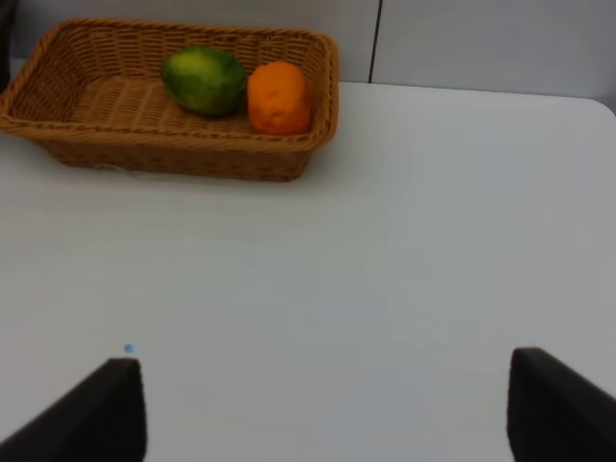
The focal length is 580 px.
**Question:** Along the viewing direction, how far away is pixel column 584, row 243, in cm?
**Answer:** 51 cm

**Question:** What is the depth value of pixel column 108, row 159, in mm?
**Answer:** 534 mm

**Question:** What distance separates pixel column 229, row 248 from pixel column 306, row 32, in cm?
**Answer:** 26 cm

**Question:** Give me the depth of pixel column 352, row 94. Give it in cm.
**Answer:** 65 cm

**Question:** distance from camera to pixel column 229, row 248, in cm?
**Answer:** 49 cm

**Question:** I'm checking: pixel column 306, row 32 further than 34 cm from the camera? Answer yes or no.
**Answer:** yes

